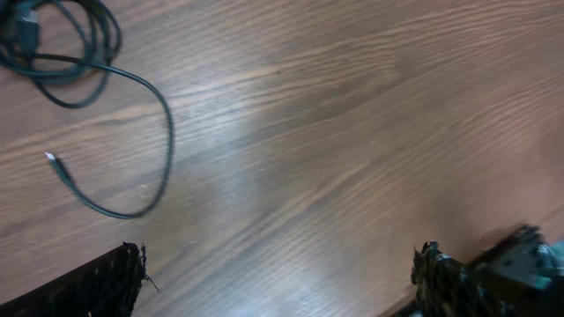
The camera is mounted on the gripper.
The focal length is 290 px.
- Which is further off, pixel (x=477, y=203) or pixel (x=331, y=191)?
= pixel (x=477, y=203)
- Which lies at the greater depth: pixel (x=250, y=70) or pixel (x=432, y=230)?
= pixel (x=432, y=230)
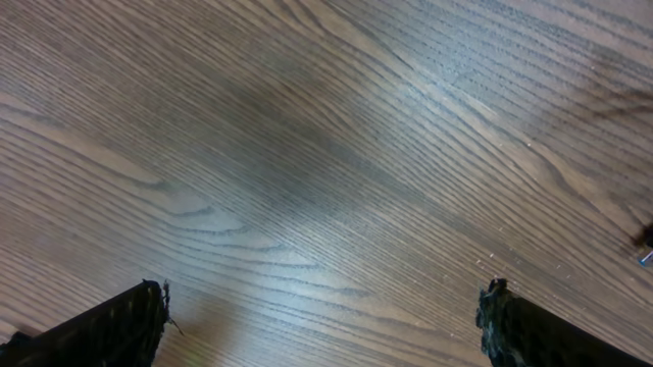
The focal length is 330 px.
- Which is further off, pixel (x=127, y=314) or pixel (x=491, y=274)?
= pixel (x=491, y=274)
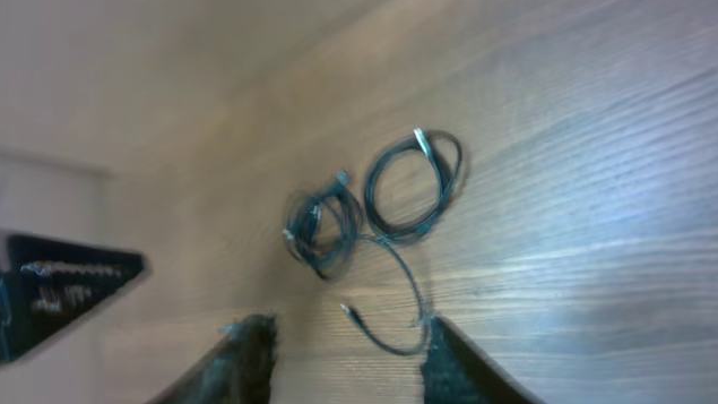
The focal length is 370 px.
- Which is further off, pixel (x=155, y=333) or pixel (x=701, y=286)?
= pixel (x=155, y=333)
